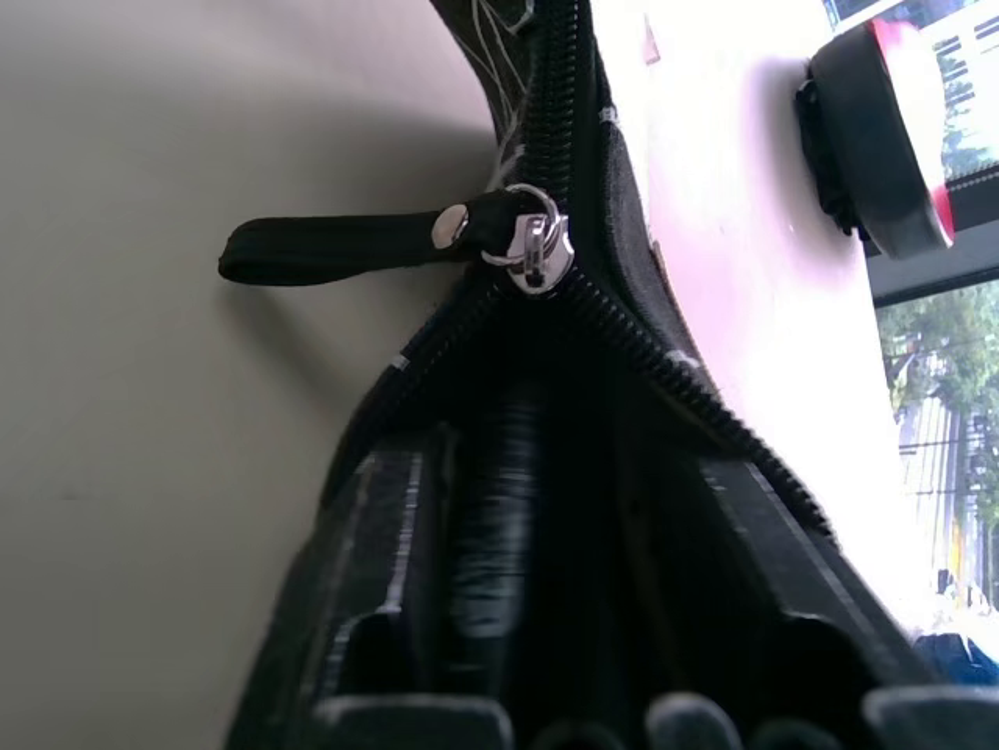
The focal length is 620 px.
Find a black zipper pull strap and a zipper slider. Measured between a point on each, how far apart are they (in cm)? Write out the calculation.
Black zipper pull strap: at (309, 250), depth ≈ 10.2 cm
Zipper slider: at (539, 257), depth ≈ 8.4 cm
Difference in the image plane ≈ 3.7 cm
Depth difference = 10.2 - 8.4 = 1.8 cm
Distance = sqrt(difference in the image plane^2 + depth difference^2) = sqrt(3.7^2 + 1.8^2) = 4.1 cm
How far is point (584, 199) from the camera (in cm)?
9.0
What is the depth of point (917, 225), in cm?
44.0
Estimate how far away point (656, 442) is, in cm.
7.8
